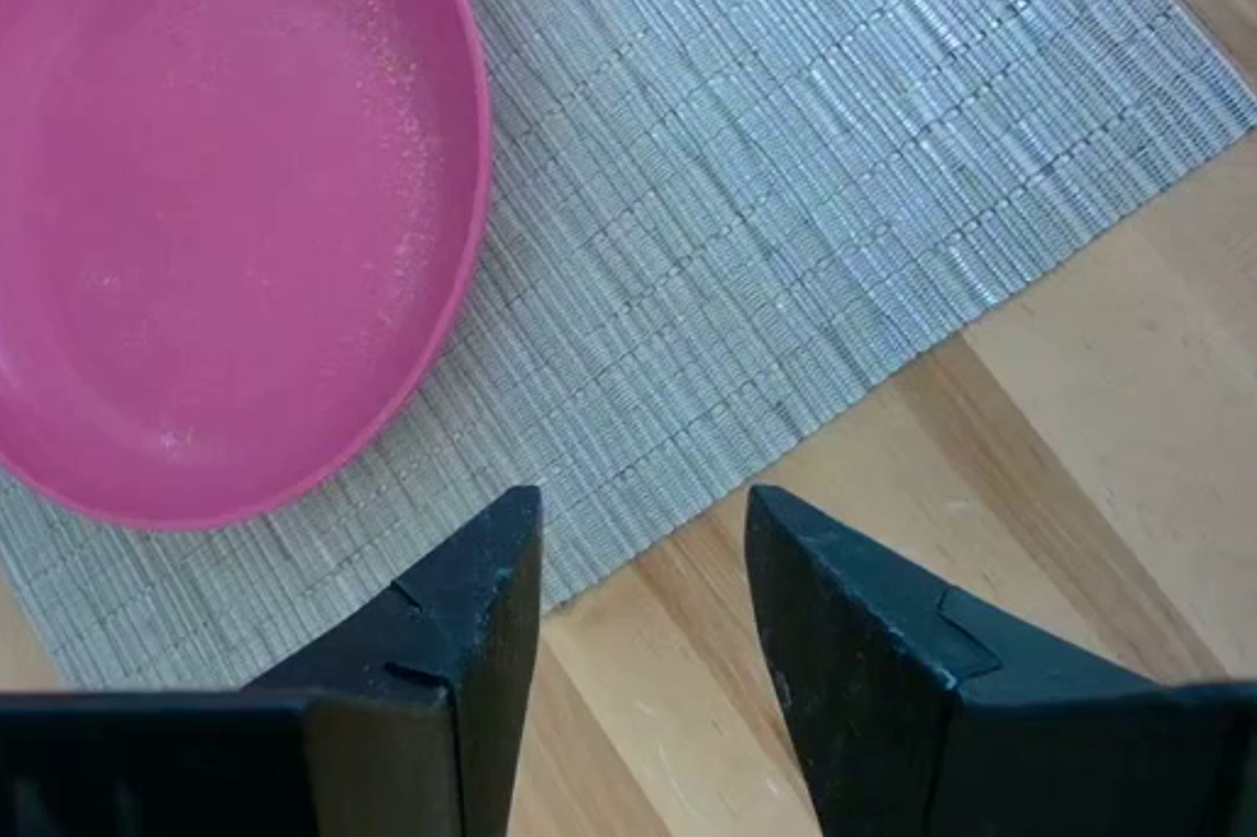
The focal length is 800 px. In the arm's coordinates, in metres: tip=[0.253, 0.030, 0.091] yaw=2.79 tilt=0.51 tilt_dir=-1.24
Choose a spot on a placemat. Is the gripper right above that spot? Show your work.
Placemat: at (826, 140)
Going straight down, the gripper lands at: (753, 480)
Error right in the picture: about 0.017 m
Error up in the picture: about 0.083 m
Picture right, in the arm's axes = (cos(yaw), sin(yaw)) = (cos(2.79), sin(2.79)) = (-0.939, 0.344)
Picture up, in the arm's axes = (-sin(yaw), cos(yaw)) = (-0.344, -0.939)
Move = error right * picture right + error up * picture up = 0.017 * (-0.939, 0.344) + 0.083 * (-0.344, -0.939) = (-0.045, -0.072) m
Target = tip + move = (0.253, 0.030) + (-0.045, -0.072) = (0.208, -0.042) m
Distance to move = sqrt((-0.045)^2 + (-0.072)^2) = 0.085 m
Lined up (within 0.02 m)? 0.085 >= 0.02, so no
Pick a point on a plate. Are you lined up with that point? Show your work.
Plate: at (191, 150)
Going straight down, the gripper lands at: (753, 480)
Error right in the picture: about -0.163 m
Error up in the picture: about 0.096 m
Picture right, in the arm's axes = (cos(yaw), sin(yaw)) = (cos(2.79), sin(2.79)) = (-0.939, 0.344)
Picture up, in the arm's axes = (-sin(yaw), cos(yaw)) = (-0.344, -0.939)
Move = error right * picture right + error up * picture up = -0.163 * (-0.939, 0.344) + 0.096 * (-0.344, -0.939) = (0.120, -0.146) m
Target = tip + move = (0.253, 0.030) + (0.120, -0.146) = (0.373, -0.116) m
Distance to move = sqrt(0.120^2 + (-0.146)^2) = 0.189 m
Lined up (within 0.02 m)? 0.189 >= 0.02, so no
